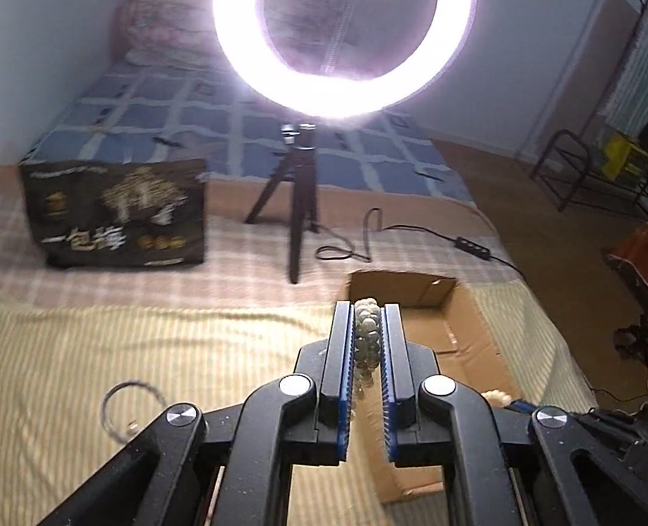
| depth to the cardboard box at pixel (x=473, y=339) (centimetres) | 43.4 |
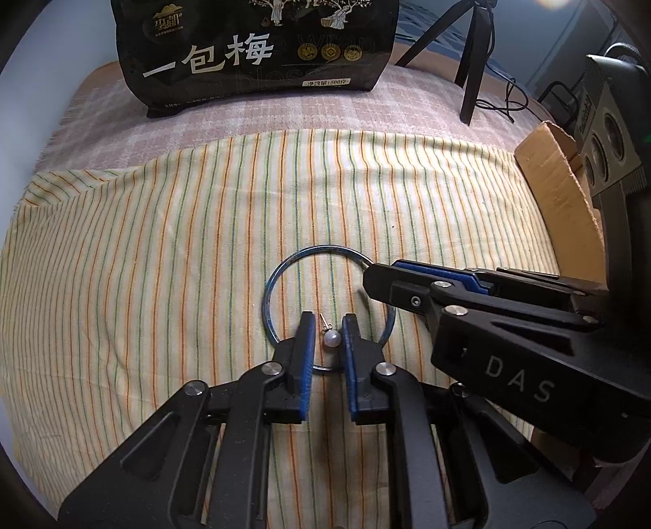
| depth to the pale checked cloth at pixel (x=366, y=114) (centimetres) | 19.7 |
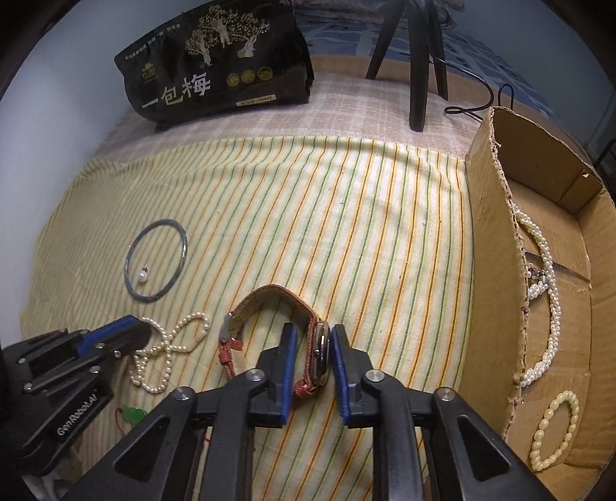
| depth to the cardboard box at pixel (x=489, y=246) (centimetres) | 9.8 |
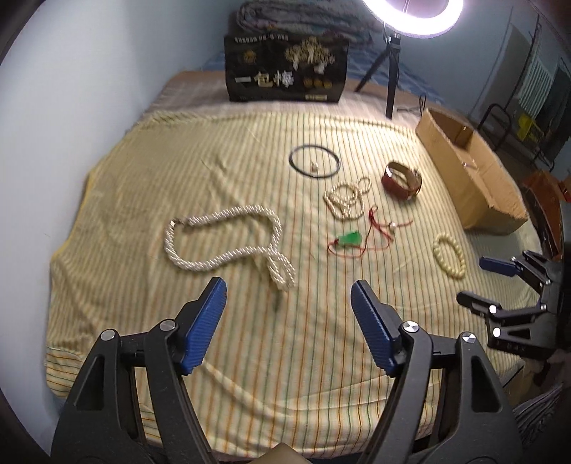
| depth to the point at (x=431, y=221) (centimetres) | 25.6 |
